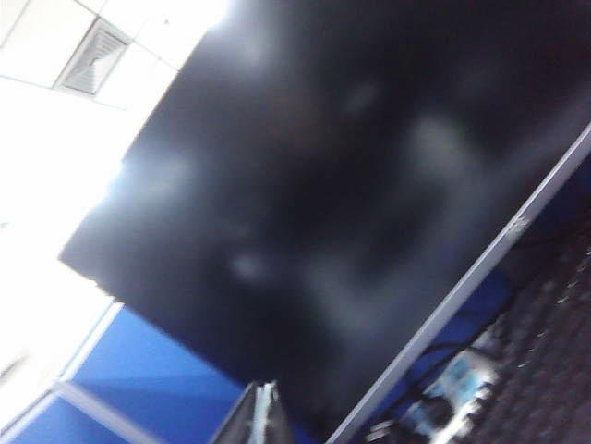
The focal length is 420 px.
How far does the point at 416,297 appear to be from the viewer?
0.43m

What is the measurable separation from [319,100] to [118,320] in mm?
433

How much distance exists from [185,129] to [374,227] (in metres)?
0.21

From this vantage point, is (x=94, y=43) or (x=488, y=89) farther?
(x=94, y=43)

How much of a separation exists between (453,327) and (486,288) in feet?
0.25

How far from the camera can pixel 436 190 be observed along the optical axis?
1.363ft

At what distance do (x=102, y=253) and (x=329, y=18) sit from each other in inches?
12.69

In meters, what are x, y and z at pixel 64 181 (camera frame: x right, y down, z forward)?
(-2.217, -0.382, 3.909)

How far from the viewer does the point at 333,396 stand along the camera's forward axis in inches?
17.89

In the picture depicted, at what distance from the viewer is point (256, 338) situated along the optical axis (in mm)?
445

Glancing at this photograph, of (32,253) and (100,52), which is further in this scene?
(32,253)

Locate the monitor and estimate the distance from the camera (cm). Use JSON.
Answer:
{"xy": [351, 204], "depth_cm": 41.9}

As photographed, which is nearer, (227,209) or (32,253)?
(227,209)

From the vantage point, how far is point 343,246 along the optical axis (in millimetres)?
426

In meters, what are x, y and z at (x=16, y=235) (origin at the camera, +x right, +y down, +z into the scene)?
(-2.511, 0.108, 3.682)

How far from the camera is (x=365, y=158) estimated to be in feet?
1.35

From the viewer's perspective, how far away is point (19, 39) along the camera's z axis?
2.82 m

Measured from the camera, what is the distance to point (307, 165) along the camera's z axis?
1.354 ft
